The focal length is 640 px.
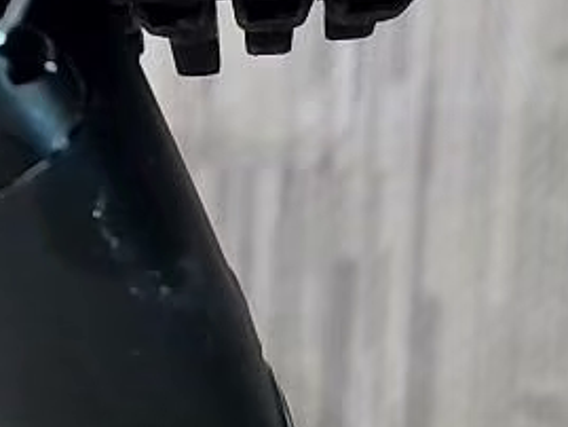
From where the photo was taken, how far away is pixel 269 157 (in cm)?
75.8

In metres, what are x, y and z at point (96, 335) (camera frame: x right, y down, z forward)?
(-0.019, 0.012, 0.062)

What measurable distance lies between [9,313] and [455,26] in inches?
25.17

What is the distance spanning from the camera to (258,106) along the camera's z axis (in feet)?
2.502

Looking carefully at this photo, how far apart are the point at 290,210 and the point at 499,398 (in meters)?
0.287

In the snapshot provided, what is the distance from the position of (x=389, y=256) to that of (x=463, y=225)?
0.082 m

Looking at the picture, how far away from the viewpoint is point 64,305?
60 millimetres

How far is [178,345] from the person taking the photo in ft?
0.217

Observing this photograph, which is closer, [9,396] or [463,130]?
[9,396]

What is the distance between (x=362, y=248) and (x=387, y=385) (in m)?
0.147

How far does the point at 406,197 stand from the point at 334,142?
0.329 feet

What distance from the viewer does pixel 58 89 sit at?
0.178ft

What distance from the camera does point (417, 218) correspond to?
66.9 centimetres

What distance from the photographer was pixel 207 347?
0.069 m

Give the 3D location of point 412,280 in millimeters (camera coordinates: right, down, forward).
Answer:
(128, 68, 673)

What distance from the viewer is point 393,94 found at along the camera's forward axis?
0.675 meters

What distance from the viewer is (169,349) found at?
0.066 metres

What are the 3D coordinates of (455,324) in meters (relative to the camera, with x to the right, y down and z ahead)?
(0.164, 0.109, 0.653)

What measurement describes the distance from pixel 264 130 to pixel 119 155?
70.7 centimetres

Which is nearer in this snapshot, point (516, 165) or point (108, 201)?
point (108, 201)
